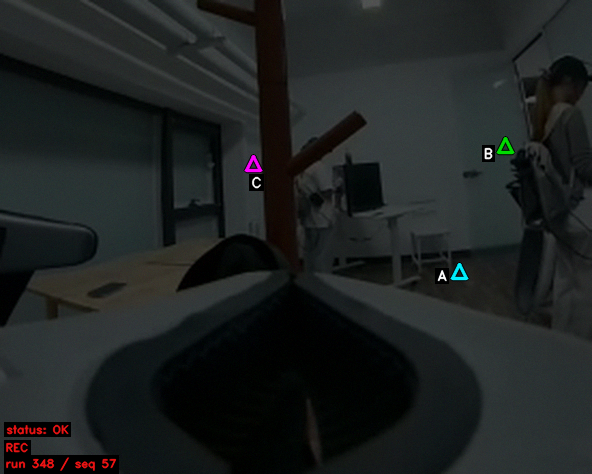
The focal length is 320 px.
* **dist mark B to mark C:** 3.1 m.
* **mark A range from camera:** 3.6 m.
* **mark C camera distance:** 3.7 m.
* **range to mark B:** 3.6 m.
